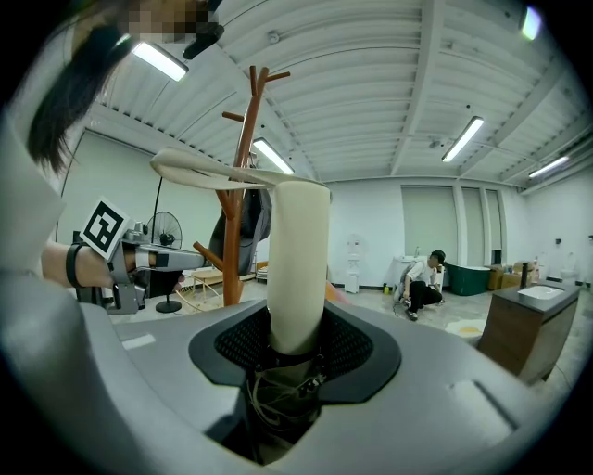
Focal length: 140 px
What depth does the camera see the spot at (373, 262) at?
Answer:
Approximately 2.86 m
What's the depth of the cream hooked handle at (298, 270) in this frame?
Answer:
Approximately 0.08 m
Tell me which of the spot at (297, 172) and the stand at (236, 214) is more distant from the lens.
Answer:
The spot at (297, 172)
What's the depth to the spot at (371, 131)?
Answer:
Approximately 1.81 m
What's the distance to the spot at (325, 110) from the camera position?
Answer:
Approximately 1.54 m
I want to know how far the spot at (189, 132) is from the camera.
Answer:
Approximately 1.73 m
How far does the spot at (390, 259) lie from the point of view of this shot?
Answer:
Approximately 2.74 m
